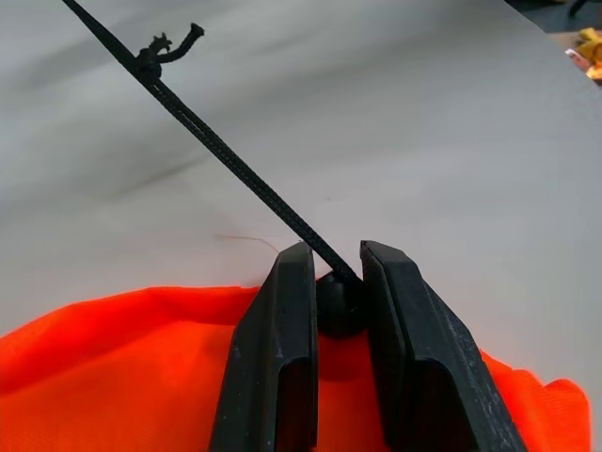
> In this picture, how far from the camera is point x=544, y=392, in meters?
0.080 m.
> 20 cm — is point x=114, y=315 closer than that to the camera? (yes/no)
Yes.
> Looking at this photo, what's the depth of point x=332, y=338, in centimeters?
9.1 cm.
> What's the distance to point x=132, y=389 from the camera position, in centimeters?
9.3 cm.
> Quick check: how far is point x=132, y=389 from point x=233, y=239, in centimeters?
5.0 cm.
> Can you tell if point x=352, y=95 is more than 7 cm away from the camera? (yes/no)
Yes.
